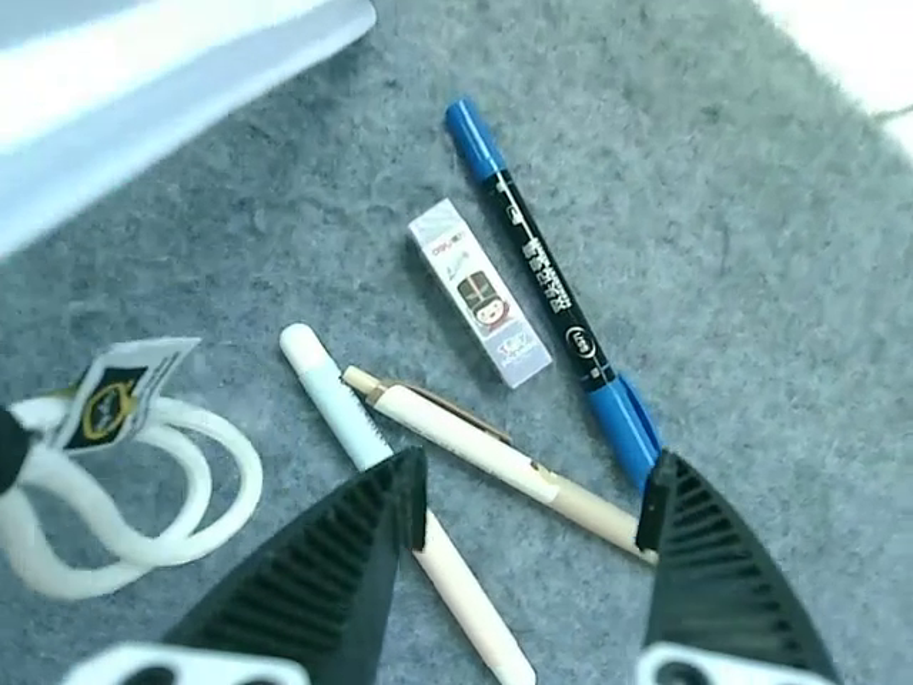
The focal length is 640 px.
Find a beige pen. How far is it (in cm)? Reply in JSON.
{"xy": [487, 454], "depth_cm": 20.6}
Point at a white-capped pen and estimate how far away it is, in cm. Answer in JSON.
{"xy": [335, 400], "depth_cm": 20.2}
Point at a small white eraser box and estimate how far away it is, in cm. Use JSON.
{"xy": [477, 294], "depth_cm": 19.8}
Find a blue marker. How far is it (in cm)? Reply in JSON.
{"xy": [549, 294], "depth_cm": 20.5}
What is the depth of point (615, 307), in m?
0.22
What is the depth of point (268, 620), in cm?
8.3
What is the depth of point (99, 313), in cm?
20.3
